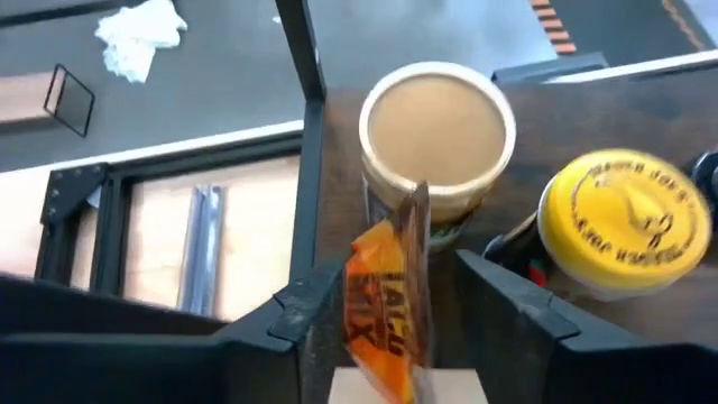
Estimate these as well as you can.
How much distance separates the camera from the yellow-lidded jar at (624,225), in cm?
approx. 12 cm
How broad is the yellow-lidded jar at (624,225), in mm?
approx. 52 mm
